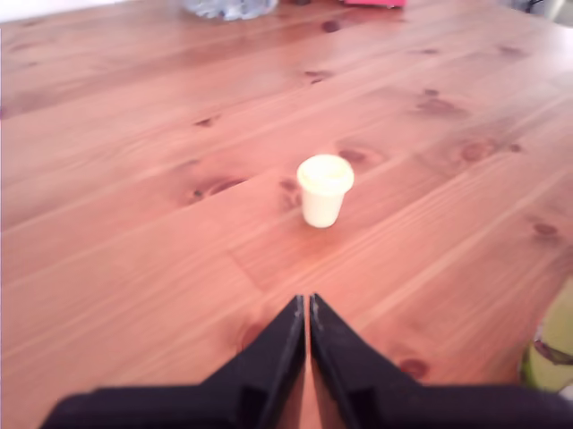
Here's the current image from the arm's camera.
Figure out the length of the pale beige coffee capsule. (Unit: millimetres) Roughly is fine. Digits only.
50
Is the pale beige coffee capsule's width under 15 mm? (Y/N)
N
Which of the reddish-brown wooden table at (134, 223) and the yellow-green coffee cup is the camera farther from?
reddish-brown wooden table
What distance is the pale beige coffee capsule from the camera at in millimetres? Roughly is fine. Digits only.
253
